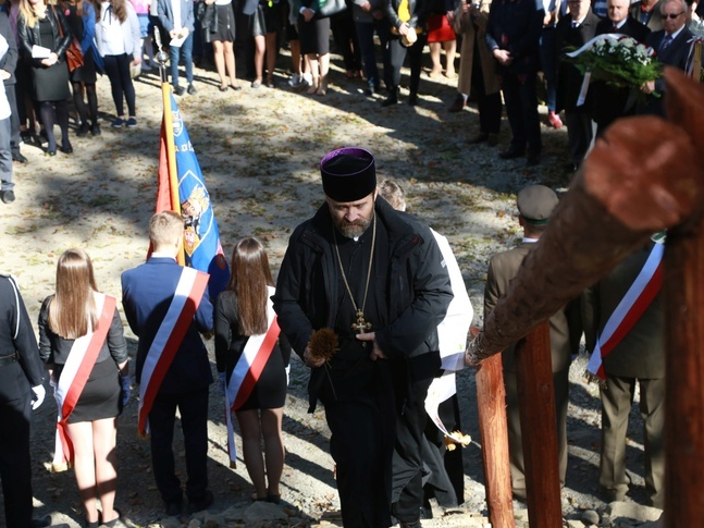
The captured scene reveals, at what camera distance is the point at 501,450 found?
16.7 feet

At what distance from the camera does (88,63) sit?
14355 mm

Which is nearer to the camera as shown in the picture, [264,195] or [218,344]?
[218,344]

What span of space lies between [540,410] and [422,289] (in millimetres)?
2077

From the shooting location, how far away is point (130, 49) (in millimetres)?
14953

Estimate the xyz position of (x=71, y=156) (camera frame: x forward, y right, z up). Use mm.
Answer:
(14735, -4271, 1639)

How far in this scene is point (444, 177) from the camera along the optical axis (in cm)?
1322

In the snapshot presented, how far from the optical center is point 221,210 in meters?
12.7

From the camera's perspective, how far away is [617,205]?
1259mm

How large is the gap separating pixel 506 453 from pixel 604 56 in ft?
19.0

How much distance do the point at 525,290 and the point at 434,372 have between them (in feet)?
11.1

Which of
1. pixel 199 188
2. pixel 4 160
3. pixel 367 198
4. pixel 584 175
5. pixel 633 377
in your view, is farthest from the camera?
pixel 4 160

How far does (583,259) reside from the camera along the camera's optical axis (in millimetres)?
1509

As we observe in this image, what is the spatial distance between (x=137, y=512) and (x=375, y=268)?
3.12 meters

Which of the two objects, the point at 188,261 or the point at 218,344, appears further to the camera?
the point at 188,261

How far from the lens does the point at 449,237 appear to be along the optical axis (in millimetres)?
11266

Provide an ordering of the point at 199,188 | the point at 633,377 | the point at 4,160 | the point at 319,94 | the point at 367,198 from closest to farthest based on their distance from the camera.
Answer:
the point at 367,198
the point at 633,377
the point at 199,188
the point at 4,160
the point at 319,94

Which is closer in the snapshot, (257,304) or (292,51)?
(257,304)

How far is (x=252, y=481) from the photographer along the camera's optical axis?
689cm

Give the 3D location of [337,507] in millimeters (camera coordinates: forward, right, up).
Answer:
(6777, -99, -1707)

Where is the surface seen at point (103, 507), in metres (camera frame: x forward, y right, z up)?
(6.69, -1.71, -1.68)

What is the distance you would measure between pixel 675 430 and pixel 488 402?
3.61 meters

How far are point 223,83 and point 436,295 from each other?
1296 cm
